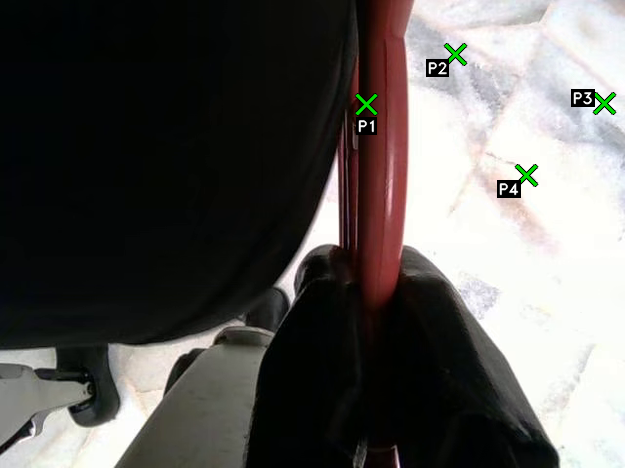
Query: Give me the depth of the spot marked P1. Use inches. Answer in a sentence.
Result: Judging by eye, the spot marked P1 is 2.6 inches from the camera.
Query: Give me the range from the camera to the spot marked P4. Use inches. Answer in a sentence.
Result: The camera's distance to the spot marked P4 comes out to 26.9 inches.
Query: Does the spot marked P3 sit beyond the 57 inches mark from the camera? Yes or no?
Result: No.
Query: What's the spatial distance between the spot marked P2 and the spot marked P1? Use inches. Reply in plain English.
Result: Straight-line distance, the spot marked P2 to the spot marked P1: 29.0 inches.
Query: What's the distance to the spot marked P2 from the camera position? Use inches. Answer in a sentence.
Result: The z-distance from the camera to the spot marked P2 is 27.3 inches.
